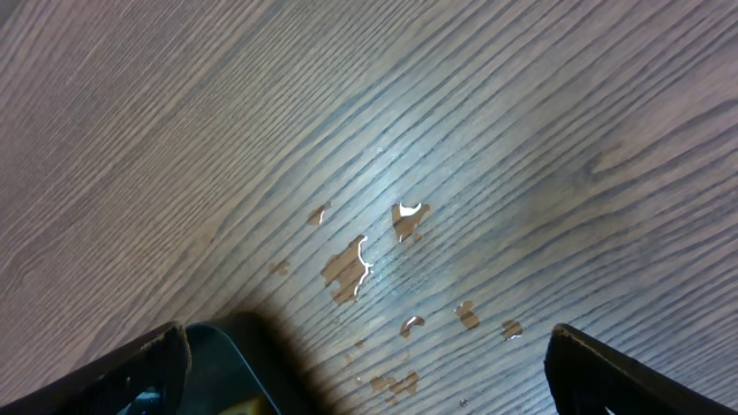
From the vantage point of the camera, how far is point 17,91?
0.307 metres

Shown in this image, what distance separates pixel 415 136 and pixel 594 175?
10.0cm

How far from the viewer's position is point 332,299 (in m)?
0.247

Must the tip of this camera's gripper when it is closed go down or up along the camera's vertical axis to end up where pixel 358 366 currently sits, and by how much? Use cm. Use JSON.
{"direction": "down", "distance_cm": 7.0}

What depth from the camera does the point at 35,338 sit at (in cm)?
32.2

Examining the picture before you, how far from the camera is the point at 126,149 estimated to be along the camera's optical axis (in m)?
0.283

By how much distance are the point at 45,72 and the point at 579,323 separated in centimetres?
42.5

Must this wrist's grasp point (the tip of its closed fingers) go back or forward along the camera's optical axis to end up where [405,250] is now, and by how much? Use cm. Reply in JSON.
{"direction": "forward", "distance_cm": 13.7}

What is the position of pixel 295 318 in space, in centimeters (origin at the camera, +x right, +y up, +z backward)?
(-4.8, -7.7, -25.5)

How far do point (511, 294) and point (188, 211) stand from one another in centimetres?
22.6

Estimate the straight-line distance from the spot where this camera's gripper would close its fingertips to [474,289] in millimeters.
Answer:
144

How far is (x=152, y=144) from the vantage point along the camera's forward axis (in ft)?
0.905

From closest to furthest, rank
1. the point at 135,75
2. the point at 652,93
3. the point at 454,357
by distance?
the point at 652,93
the point at 454,357
the point at 135,75

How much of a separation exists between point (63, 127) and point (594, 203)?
384mm

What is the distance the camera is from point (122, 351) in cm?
7.5

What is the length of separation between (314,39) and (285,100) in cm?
4.3

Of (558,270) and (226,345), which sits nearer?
(558,270)

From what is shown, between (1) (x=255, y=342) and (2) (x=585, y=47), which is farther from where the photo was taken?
(1) (x=255, y=342)

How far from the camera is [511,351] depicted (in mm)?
219

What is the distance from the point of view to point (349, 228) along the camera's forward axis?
0.241 metres

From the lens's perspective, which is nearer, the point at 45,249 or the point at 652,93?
the point at 652,93

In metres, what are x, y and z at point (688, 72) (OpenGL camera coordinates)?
(0.164, 0.068, -0.188)

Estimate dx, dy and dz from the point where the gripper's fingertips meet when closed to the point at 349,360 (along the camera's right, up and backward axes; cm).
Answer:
(-1.0, -6.7, -15.1)

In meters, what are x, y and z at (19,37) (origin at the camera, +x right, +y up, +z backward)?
(-0.281, 0.137, -0.302)

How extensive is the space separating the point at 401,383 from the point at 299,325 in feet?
0.253

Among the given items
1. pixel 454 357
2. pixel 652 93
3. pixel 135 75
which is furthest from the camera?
pixel 135 75

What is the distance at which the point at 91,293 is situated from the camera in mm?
302
